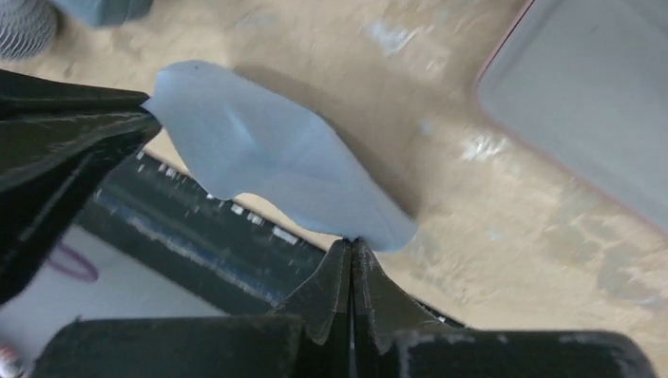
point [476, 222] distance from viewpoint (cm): 22
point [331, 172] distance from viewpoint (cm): 17
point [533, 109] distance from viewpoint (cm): 18
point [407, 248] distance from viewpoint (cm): 25
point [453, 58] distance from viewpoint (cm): 18
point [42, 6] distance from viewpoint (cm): 24
